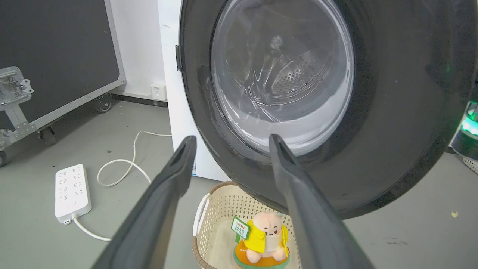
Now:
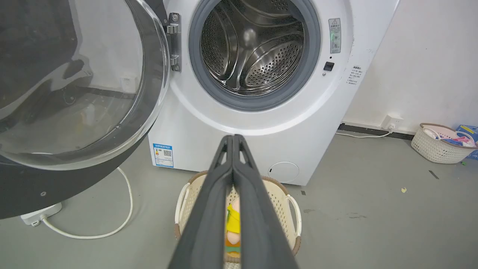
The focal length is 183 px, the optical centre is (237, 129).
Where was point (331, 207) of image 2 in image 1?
[365, 230]
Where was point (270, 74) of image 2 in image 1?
[298, 81]
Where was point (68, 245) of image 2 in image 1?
[93, 246]
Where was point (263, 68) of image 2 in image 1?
[290, 75]
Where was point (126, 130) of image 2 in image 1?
moved
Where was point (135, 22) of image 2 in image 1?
moved
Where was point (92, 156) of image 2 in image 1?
moved
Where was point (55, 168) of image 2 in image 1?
moved
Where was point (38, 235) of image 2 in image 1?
[67, 233]
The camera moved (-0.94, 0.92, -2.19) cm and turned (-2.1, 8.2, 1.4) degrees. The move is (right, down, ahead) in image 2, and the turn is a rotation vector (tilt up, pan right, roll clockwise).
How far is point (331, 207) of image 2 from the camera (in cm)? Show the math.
Match in image 1: (365, 230)
Lens distortion: too large to triangulate
Depth by eye ≈ 69.0 cm
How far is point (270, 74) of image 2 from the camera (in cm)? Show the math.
Match in image 1: (298, 81)
Lens distortion: small
Corrected for the turn = (298, 81) rotated by (2.1, -8.2, -1.4) degrees = (269, 74)
Parallax in x = 269 - 270 = -1 px, too small to triangulate
Depth by eye ≈ 86.1 cm
